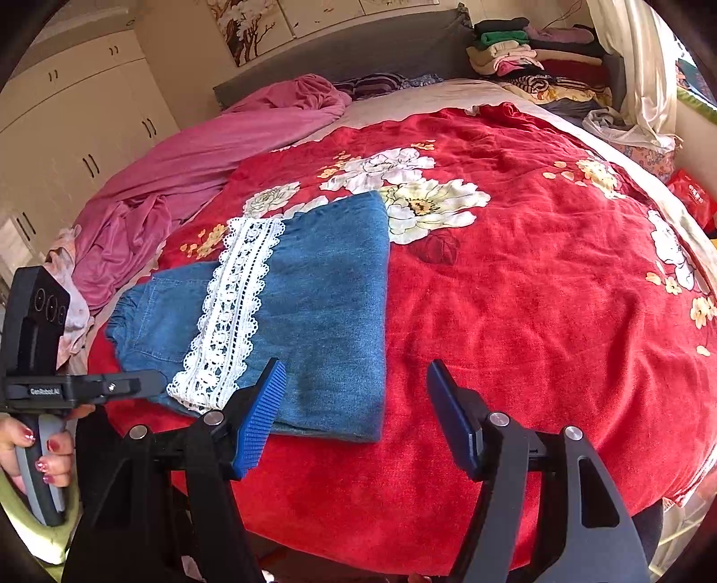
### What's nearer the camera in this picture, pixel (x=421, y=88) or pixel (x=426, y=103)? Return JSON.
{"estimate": "pixel (x=426, y=103)"}

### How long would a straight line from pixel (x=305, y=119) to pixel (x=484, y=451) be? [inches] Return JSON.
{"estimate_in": 43.6}

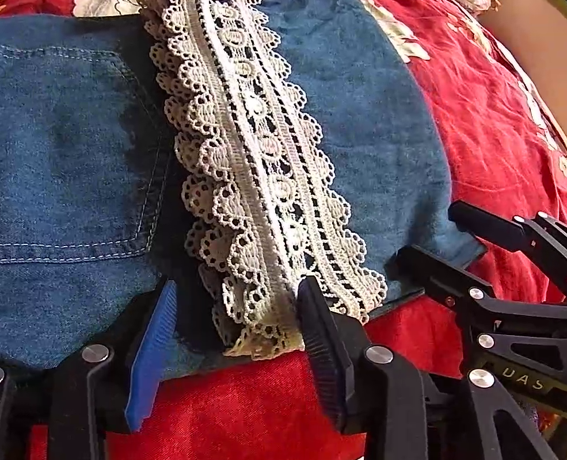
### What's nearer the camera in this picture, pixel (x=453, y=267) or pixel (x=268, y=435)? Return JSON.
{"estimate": "pixel (x=268, y=435)"}

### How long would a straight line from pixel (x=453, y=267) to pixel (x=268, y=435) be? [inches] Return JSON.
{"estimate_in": 4.4}

